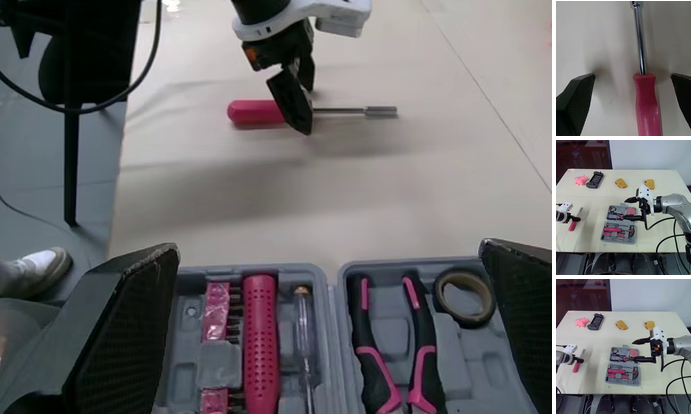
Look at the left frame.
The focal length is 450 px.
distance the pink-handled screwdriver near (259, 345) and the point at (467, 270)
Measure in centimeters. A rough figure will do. ~16 centimeters
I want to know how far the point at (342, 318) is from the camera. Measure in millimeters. ~308 millimeters
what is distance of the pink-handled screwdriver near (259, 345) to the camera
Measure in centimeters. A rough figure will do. ~29 centimeters
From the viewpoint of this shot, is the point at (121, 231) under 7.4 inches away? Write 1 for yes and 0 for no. 0
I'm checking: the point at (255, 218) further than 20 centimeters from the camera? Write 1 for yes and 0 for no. 1
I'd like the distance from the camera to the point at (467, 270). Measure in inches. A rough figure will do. ~13 inches
